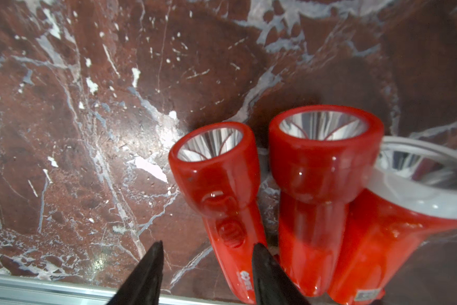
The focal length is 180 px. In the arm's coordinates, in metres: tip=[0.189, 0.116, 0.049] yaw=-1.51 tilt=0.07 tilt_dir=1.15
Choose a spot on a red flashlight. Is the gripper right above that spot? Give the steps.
Red flashlight: at (228, 153)
Spot straight below the gripper: (208, 237)
Offset right in the picture ≈ 0.009 m
Offset up in the picture ≈ 0.052 m
Picture right, in the arm's axes = (cos(yaw), sin(yaw)) = (cos(-1.51), sin(-1.51)) = (0.061, -0.998)
Picture up, in the arm's axes = (-sin(yaw), cos(yaw)) = (0.998, 0.061)
Move = offset right × picture right + offset up × picture up = 0.009 × (0.061, -0.998) + 0.052 × (0.998, 0.061) = (0.052, -0.006) m
Goal = tip + move = (0.189, 0.116) + (0.052, -0.006) = (0.241, 0.110) m
Length of the move = √(0.052² + (-0.006)²) = 0.052 m
Lined up (within 0.02 m)? 0.052 ≥ 0.02, so no
